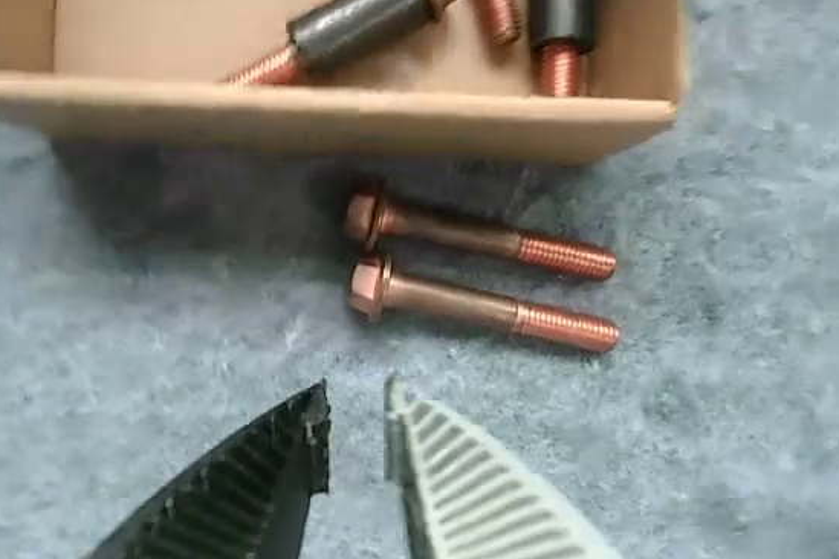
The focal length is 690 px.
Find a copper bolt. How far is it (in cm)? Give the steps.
Pixel: (375, 214)
Endpoints: (348, 217), (616, 262)
Apparent span = √((616 − 348)² + (262 − 217)²) = 272 px
True span ≈ 7.3 cm
Depth = focal length × true span / apparent span = 690 × 7.3 / 272 = 18.5 cm
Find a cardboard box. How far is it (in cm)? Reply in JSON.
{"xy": [81, 35], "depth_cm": 18.8}
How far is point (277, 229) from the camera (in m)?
0.190
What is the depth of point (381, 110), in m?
0.140
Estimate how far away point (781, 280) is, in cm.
19.2
